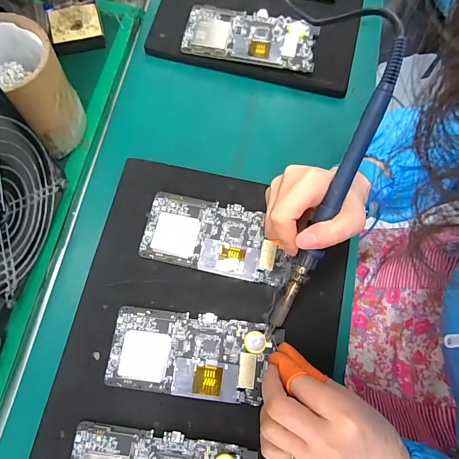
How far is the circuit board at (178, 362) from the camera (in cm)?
29.4
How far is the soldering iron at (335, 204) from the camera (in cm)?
25.8
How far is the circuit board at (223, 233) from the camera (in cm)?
32.3
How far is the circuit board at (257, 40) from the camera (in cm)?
38.6
